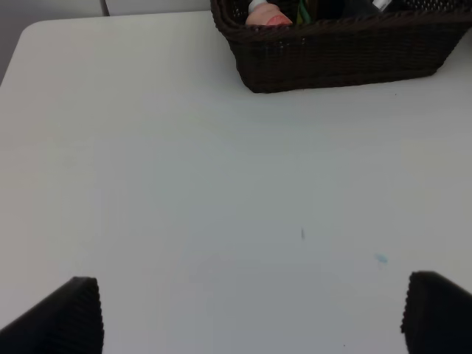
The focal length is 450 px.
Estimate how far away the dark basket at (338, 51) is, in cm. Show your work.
Real size ≈ 23.7 cm
Opposite edges: (229, 46), (454, 46)
Size in pixels = 454 - 229 = 225 px
Distance = focal length × real size / size in pixels = 450 × 23.7 / 225 = 47.4 cm
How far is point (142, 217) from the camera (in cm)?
41.7
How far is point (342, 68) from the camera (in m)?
0.489
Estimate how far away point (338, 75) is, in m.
0.499
